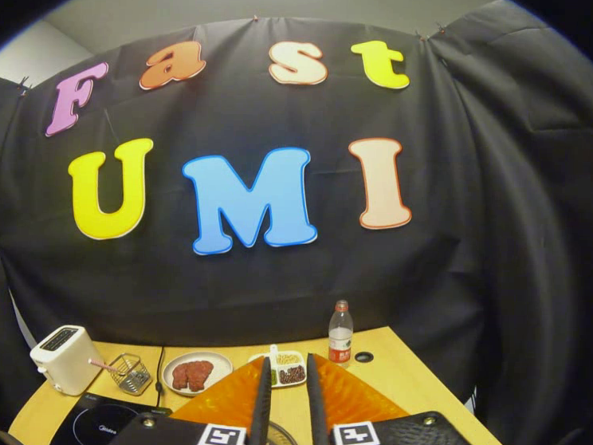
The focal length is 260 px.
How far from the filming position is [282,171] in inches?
26.18

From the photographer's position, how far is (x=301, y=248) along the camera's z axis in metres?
0.69

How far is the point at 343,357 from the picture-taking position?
553mm

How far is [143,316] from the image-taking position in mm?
652

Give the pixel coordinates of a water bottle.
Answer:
[339,330]

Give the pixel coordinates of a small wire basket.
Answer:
(129, 372)

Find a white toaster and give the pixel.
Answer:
(62,356)

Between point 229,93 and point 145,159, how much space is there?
0.31 metres

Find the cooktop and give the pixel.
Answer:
(92,429)

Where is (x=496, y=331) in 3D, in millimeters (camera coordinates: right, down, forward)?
(633, 354, 541)

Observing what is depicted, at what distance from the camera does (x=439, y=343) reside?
685 mm

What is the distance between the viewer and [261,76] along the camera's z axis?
63.2cm

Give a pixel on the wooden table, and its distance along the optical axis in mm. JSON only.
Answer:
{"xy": [396, 380], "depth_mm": 480}

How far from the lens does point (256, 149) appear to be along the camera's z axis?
0.65 m

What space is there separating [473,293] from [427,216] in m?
0.32

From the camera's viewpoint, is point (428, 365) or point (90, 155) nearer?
point (90, 155)

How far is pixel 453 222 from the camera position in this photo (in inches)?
27.27

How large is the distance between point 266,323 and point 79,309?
0.68 m

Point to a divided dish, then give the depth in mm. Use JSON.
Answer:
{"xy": [288, 370], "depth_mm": 560}

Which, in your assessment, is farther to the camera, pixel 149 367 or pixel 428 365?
pixel 428 365

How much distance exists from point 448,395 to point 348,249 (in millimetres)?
525

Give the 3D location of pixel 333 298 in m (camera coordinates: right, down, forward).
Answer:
(0.112, 0.253, 0.718)
